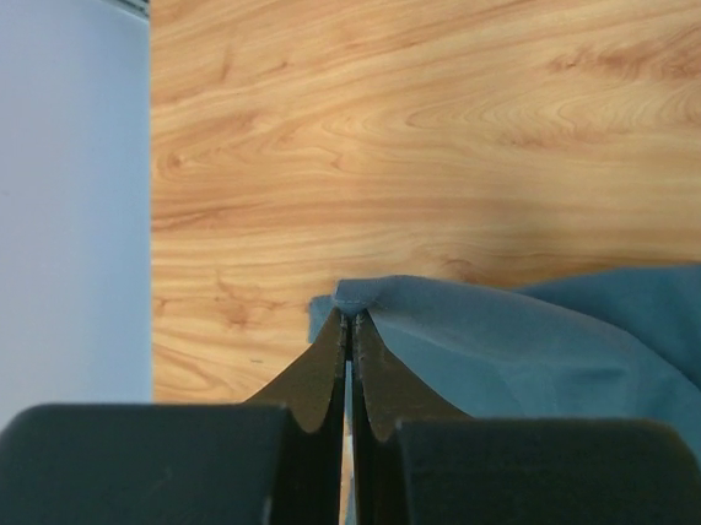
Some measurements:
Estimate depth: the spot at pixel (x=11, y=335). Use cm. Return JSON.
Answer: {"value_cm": 37.9}
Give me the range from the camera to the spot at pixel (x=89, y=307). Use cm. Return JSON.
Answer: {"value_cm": 42.9}
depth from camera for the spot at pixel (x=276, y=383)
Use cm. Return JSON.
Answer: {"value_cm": 9.0}
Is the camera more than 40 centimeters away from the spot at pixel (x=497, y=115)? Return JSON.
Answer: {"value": false}
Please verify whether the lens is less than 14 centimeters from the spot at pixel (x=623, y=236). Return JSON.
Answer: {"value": false}
